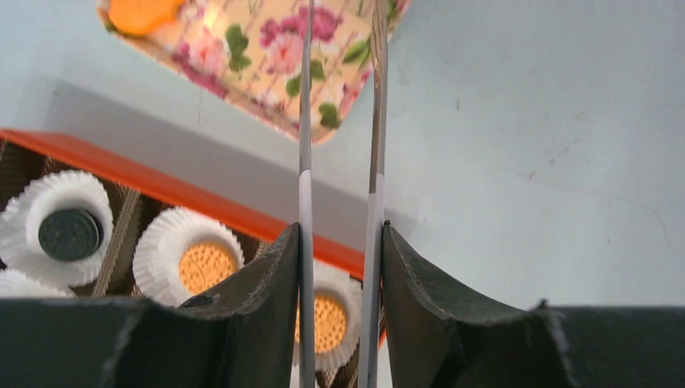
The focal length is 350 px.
From the camera's view, which way should the orange-tan cookie at column 329, row 309 not be slid if it is meant to get closer to the orange cookie at column 208, row 260 sideways: left or right?
right

Putting the orange cookie at column 208, row 260 into the spot the orange-tan cookie at column 329, row 309 currently occupies means moving it which way in the image, right or left?
right

